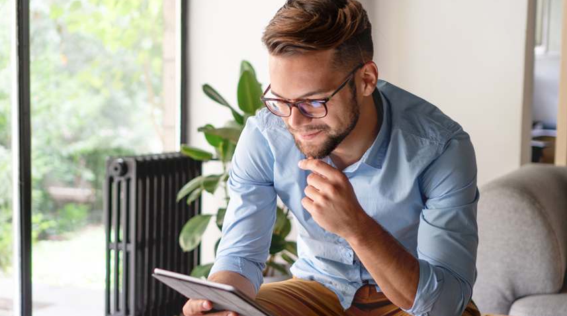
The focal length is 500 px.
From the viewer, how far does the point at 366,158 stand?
3.94ft

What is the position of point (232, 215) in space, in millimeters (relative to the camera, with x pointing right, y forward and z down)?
(-129, 1262, 146)

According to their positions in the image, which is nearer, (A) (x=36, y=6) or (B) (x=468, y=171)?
(B) (x=468, y=171)

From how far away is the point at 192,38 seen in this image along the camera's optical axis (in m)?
2.78

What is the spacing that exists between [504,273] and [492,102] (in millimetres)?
1138

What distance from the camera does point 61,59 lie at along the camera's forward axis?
10.2 ft

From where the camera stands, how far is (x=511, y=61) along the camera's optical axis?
258 centimetres

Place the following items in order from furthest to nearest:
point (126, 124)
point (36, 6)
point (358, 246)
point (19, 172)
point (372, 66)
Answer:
point (126, 124), point (36, 6), point (19, 172), point (372, 66), point (358, 246)

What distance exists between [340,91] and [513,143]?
6.09 ft

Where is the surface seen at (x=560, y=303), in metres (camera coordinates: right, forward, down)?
(0.91, 1.65, 0.48)

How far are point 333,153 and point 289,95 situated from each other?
245mm

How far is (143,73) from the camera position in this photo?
10.6 feet

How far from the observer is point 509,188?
5.95 feet

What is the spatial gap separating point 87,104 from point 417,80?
7.14 ft

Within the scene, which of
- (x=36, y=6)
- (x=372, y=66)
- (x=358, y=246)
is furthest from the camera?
(x=36, y=6)

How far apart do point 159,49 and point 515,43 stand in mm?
1942

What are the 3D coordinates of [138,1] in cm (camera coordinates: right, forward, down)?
(-86, 295, -93)

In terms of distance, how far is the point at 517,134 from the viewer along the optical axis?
8.54 ft

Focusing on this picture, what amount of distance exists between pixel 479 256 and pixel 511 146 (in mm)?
1004

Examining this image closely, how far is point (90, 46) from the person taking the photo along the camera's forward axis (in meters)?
3.19

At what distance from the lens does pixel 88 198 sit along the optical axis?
3556 millimetres

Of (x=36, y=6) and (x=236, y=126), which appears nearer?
(x=236, y=126)

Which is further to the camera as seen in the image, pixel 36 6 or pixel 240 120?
pixel 36 6
